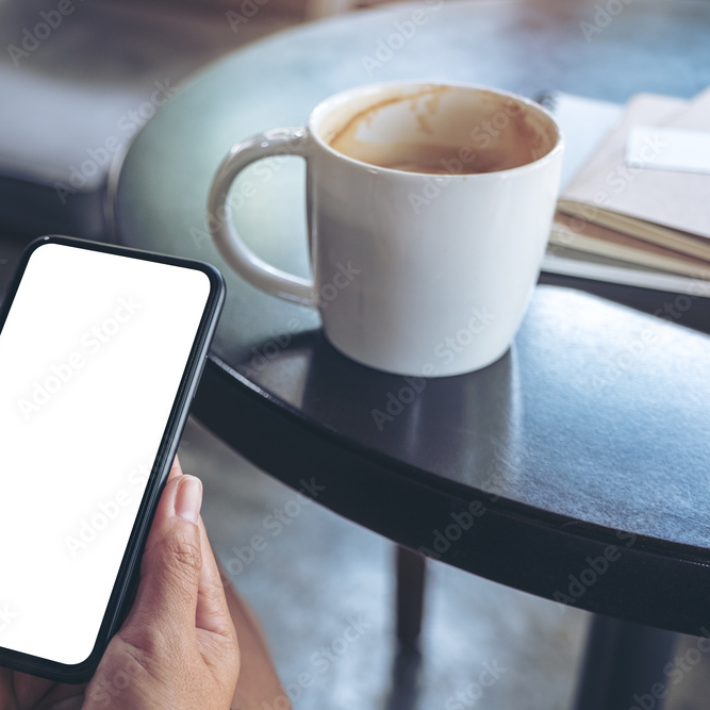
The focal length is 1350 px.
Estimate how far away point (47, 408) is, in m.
0.438
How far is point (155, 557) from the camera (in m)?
0.404
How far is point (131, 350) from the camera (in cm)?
43.5
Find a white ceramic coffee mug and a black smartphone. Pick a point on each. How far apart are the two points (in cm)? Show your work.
White ceramic coffee mug: pixel (412, 220), depth ≈ 40.4 cm
Black smartphone: pixel (59, 460), depth ≈ 43.2 cm
Gap in the image plane ≈ 13.1 cm
Depth gap = 43.2 - 40.4 = 2.8 cm
Distance = sqrt(gap in the image plane^2 + depth gap^2) = sqrt(13.1^2 + 2.8^2) = 13.4 cm
